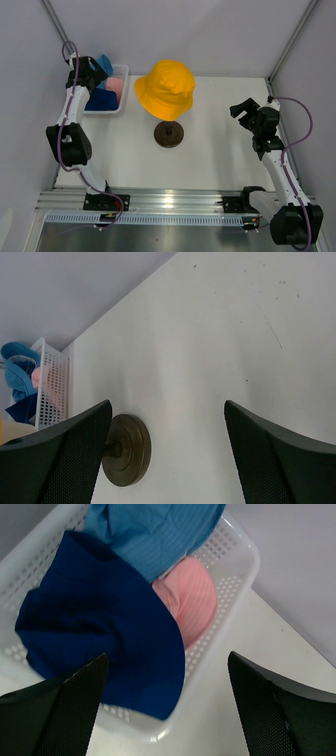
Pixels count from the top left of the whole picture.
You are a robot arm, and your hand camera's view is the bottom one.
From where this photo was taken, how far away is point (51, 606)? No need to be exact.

Somewhere near 0.26 m.

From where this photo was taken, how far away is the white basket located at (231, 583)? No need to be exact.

Somewhere near 0.35 m.

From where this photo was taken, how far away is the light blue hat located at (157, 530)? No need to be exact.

Somewhere near 0.27 m.

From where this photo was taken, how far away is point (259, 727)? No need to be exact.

Somewhere near 0.10 m.

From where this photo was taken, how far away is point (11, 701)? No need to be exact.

Somewhere near 0.06 m.

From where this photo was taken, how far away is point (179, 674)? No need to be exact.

Somewhere near 0.26 m.

